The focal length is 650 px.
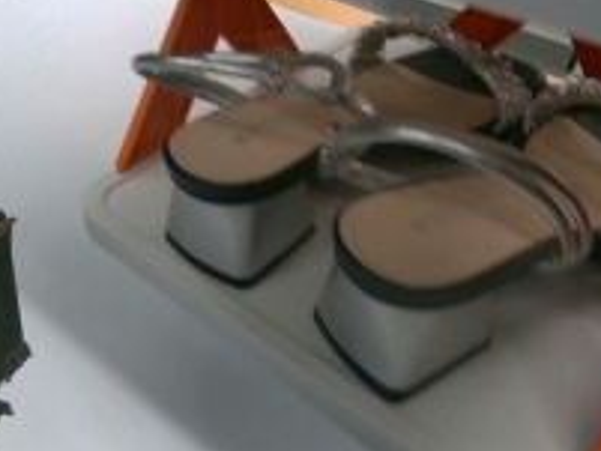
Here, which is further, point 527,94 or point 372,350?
point 527,94

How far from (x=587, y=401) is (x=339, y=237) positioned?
107mm

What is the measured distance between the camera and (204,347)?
0.26m

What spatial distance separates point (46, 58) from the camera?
16.34 inches

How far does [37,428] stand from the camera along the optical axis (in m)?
0.23

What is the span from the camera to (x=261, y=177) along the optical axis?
242mm

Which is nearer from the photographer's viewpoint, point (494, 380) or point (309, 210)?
point (494, 380)

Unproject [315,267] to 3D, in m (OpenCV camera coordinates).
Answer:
(0.006, 0.017, 0.279)

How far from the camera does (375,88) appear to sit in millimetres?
357

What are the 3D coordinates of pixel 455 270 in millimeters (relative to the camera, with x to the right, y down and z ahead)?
(49, 14, 209)

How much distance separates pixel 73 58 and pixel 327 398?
0.30m

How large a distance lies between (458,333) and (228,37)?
0.629 feet

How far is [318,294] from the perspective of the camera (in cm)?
26.7

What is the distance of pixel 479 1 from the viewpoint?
4.68 inches

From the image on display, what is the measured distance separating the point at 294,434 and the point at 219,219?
0.08m

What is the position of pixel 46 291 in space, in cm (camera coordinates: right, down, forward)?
(-10.8, 2.8, 27.5)

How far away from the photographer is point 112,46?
16.87 inches

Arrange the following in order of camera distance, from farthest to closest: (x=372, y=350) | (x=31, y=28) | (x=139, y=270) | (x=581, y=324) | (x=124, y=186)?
(x=31, y=28)
(x=124, y=186)
(x=139, y=270)
(x=581, y=324)
(x=372, y=350)

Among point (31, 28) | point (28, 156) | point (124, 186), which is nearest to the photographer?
point (124, 186)

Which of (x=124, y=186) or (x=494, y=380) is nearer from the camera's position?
(x=494, y=380)

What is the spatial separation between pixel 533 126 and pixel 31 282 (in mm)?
256

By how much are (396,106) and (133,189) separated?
0.470 feet

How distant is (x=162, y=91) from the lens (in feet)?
1.01
